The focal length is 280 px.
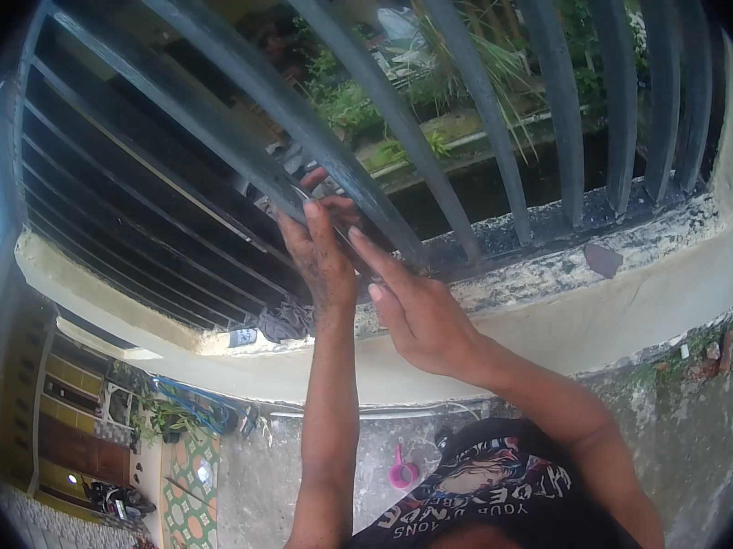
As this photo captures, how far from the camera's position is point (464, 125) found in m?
1.153

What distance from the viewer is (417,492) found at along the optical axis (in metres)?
0.310

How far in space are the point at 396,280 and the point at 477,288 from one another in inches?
5.91

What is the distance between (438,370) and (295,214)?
19.7 cm

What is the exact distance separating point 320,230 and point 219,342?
512 mm

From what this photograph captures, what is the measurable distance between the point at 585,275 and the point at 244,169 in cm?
36.7

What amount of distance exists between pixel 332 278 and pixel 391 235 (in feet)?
0.255

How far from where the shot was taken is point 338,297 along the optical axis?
26.6 centimetres

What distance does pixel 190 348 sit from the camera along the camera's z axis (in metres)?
0.595

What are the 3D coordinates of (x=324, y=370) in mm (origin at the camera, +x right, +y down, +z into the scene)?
(-48, 107, 302)

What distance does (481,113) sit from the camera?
1.079m

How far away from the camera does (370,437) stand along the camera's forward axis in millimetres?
1541

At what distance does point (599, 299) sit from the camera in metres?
0.263

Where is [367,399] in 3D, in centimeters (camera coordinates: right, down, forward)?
(0.2, 59.9, 126.5)

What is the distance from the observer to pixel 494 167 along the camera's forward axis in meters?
1.305

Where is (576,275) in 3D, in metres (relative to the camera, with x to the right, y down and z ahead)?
(0.242, 0.001, 0.261)

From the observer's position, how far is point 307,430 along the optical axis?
0.323m
